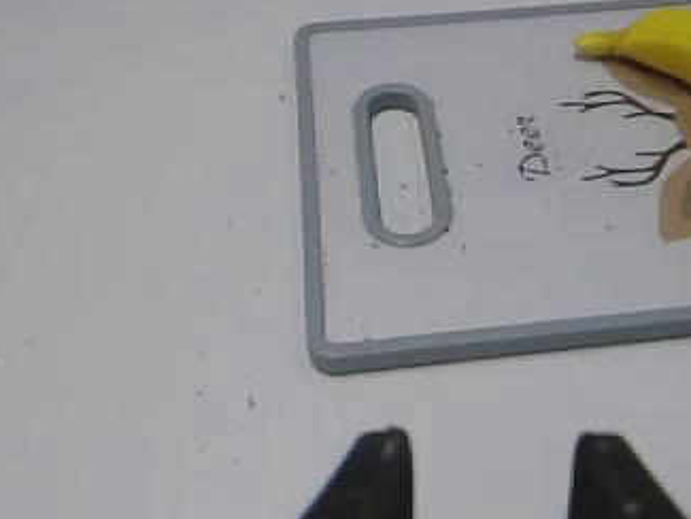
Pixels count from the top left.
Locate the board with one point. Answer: (487, 269)
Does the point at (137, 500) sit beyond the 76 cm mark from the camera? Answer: Nope.
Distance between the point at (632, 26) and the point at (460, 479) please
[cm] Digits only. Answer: 26.3
